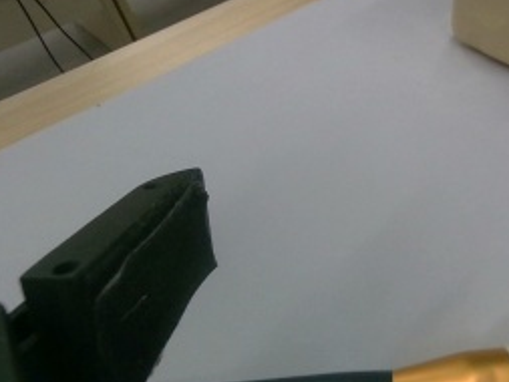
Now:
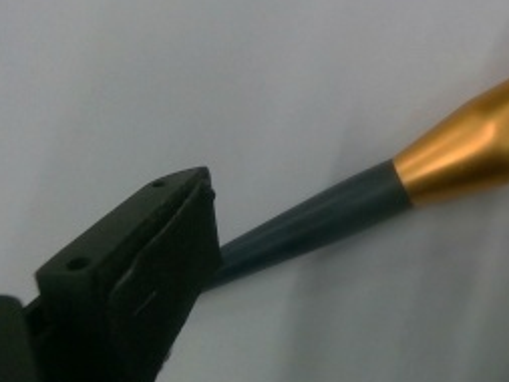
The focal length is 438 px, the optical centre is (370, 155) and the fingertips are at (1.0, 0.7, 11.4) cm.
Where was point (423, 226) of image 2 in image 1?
out of view
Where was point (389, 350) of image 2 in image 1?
out of view
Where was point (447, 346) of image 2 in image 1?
out of view
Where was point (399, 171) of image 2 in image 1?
out of view
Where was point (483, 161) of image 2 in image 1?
out of view
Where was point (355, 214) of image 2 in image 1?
out of view
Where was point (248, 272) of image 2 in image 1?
out of view
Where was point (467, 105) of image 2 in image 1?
[461, 354]
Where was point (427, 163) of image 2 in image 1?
out of view
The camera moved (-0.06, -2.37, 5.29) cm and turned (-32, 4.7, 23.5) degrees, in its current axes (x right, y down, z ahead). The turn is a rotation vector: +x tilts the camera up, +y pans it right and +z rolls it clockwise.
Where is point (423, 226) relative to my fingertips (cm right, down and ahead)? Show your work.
Same point in image 1: out of view, so can't triangulate
Depth ≈ 14.4 cm
Right of the camera = (x − centre x) × depth / focal length = (423 − 370) × 14.4 / 438 = 1.7 cm
Down from the camera = (y − centre y) × depth / focal length = (226 − 155) × 14.4 / 438 = 2.3 cm
Offset = (right, down, depth) − fingertips = (1.7, 2.3, 14.4) − (1.0, 0.7, 11.4) = (0.7, 1.6, 3.0) cm
Between the fingers? no
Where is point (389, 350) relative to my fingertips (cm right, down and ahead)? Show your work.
Same point in image 1: out of view, so can't triangulate
Depth ≈ 14.1 cm
Right of the camera = (x − centre x) × depth / focal length = (389 − 370) × 14.1 / 438 = 0.6 cm
Down from the camera = (y − centre y) × depth / focal length = (350 − 155) × 14.1 / 438 = 6.3 cm
Offset = (right, down, depth) − fingertips = (0.6, 6.3, 14.1) − (1.0, 0.7, 11.4) = (-0.4, 5.6, 2.7) cm
Between the fingers? no
